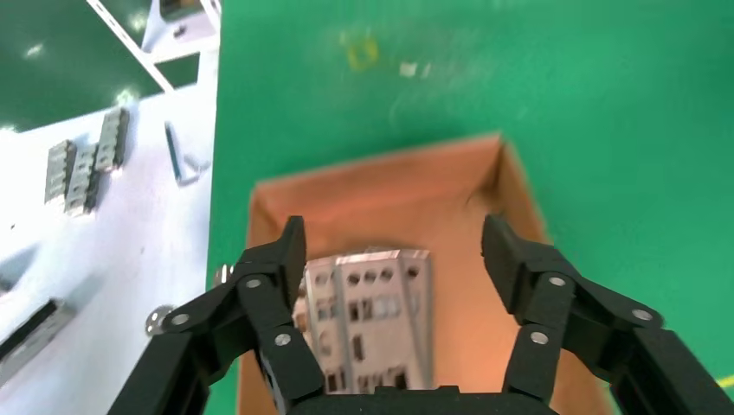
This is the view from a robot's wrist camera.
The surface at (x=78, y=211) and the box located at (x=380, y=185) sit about 45.8 cm from each other.
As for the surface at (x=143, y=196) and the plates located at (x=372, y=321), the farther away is the surface at (x=143, y=196).
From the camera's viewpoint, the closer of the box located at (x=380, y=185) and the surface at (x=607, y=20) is the box located at (x=380, y=185).
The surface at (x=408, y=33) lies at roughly 39.5 cm from the camera.
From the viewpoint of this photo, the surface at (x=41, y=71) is 191.0 cm away.
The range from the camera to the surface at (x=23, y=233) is 51.5 cm.
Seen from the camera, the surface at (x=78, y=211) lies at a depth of 50.3 cm.
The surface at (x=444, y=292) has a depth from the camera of 25.6 cm.
